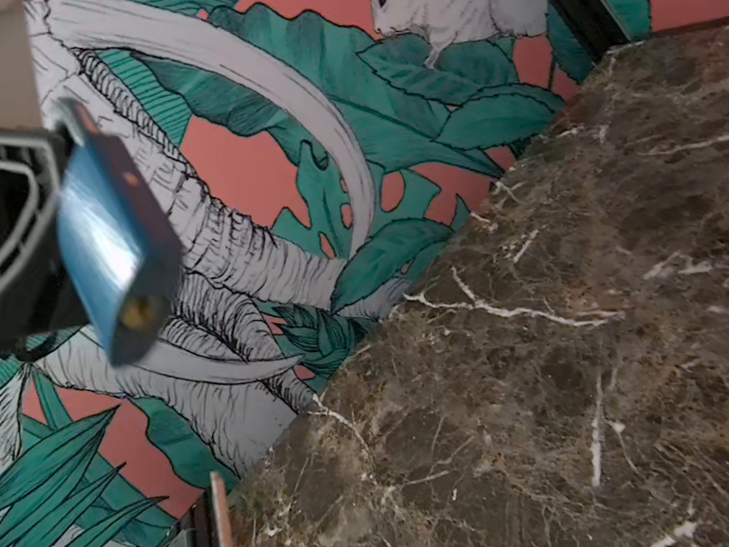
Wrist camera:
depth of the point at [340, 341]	0.787 metres
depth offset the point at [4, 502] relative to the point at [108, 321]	0.556 metres
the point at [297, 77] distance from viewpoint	0.698 metres
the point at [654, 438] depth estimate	0.397 metres
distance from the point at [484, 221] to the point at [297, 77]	0.267 metres
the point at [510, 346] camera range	0.541 metres
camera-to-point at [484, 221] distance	0.712 metres
